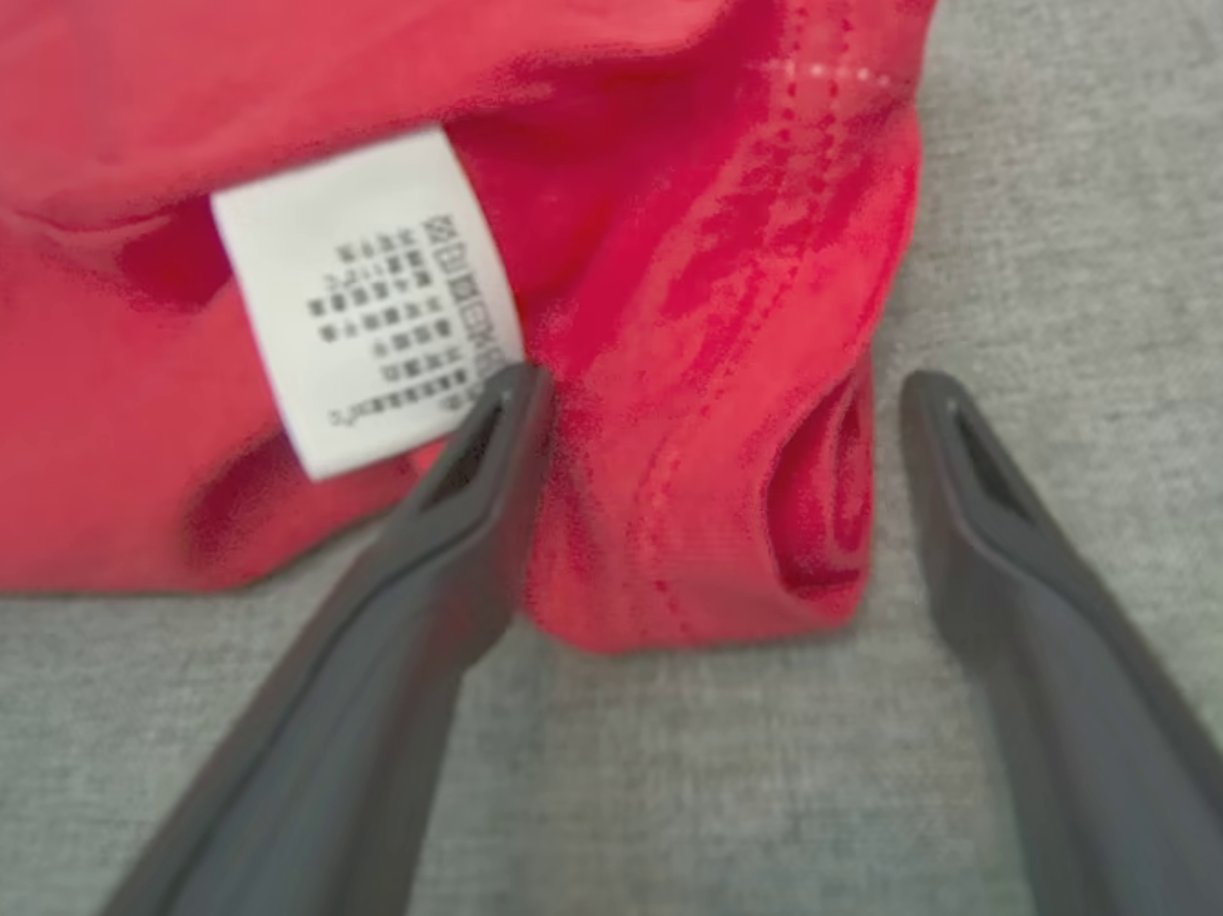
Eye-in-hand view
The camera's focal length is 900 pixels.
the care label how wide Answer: About 27mm, judging by the image.
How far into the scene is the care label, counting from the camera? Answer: 94mm from the camera.
